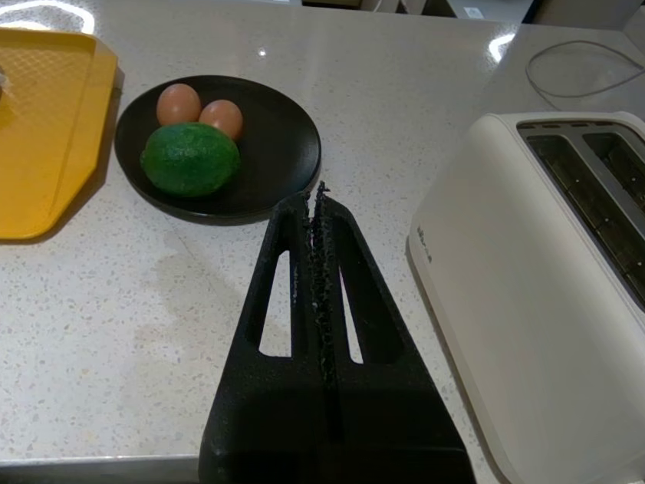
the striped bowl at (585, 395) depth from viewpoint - Not visible.
pixel of the cream toaster - (544, 304)
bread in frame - No.
